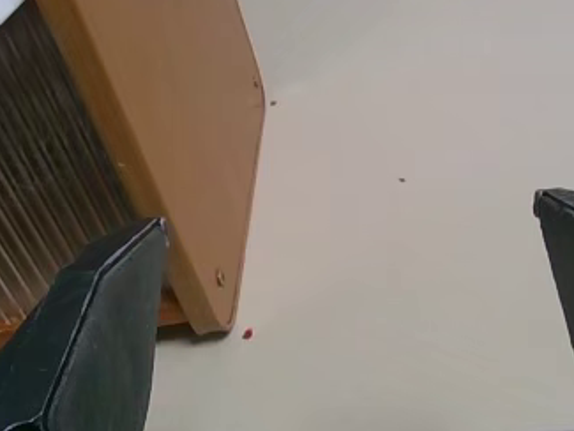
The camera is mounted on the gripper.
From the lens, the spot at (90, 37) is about 16.4 centimeters away.
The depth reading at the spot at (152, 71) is 20.8 centimeters.
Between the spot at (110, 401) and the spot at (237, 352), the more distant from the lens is the spot at (237, 352).
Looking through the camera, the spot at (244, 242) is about 27.3 centimeters away.
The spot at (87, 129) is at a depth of 19.3 centimeters.
